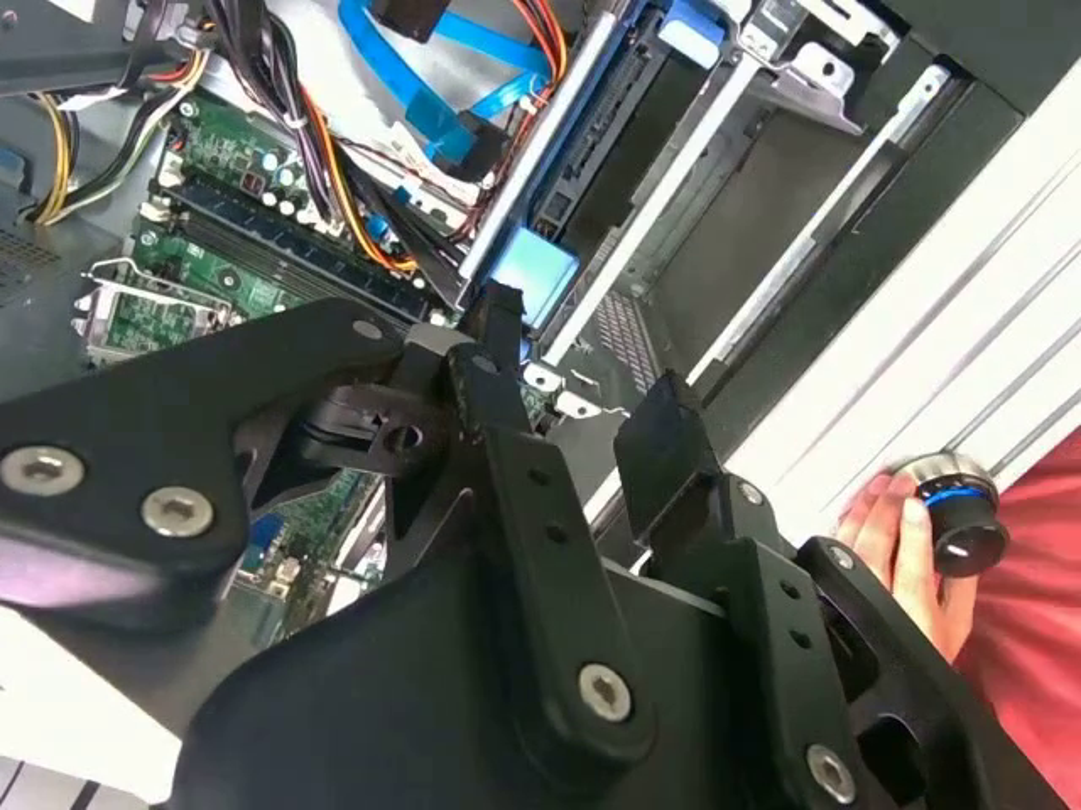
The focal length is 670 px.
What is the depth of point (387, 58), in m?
0.162
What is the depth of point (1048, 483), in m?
0.459
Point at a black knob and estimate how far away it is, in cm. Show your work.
Location: (958, 529)
Endpoints: (935, 453), (985, 571)
Span in the image = √((985 - 935)² + (571 - 453)²) = 128 px
Real span ≈ 7.6 cm
Distance from the camera = focal length · real span / span in the image = 670 · 7.6 / 128 = 39.8 cm
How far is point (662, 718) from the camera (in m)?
0.070
